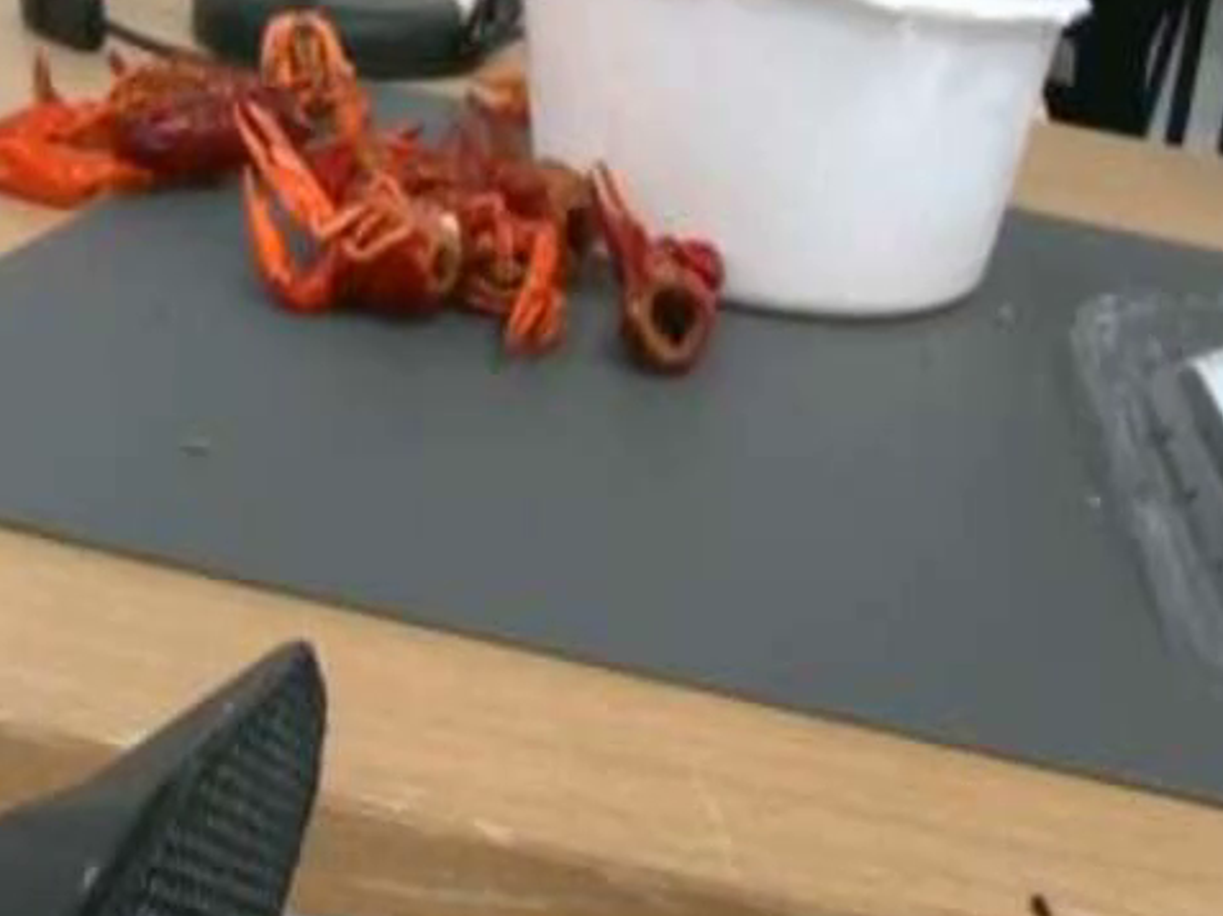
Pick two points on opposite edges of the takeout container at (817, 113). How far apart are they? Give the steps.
True size: about 18.1 cm
Edges: (529, 54), (1019, 155)
Apparent size = sqrt((1019 - 529)^2 + (155 - 54)^2) = 500 px
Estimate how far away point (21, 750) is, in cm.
23.4
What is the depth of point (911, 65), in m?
0.408
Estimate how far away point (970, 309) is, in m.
0.487
